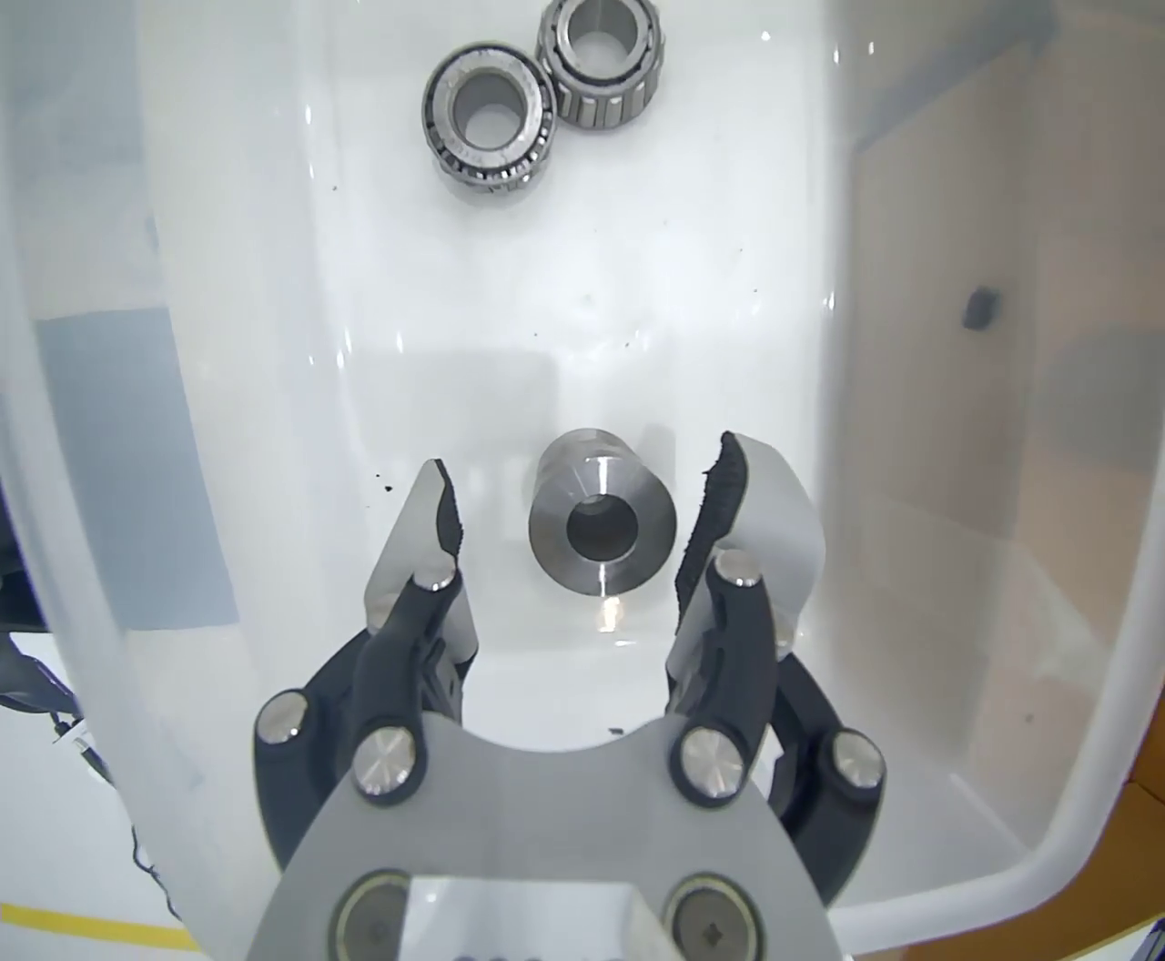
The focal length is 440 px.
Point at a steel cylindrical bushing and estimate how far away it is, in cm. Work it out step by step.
Pixel: (601, 521)
Opposite edges: (533, 502), (675, 527)
Apparent span = √((675 - 533)² + (527 - 502)²) = 144 px
Real span ≈ 3.7 cm
Depth = focal length · real span / apparent span = 440 · 3.7 / 144 = 11.3 cm
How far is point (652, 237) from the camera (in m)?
0.140
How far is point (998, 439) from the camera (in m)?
0.093
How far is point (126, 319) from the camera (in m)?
0.141
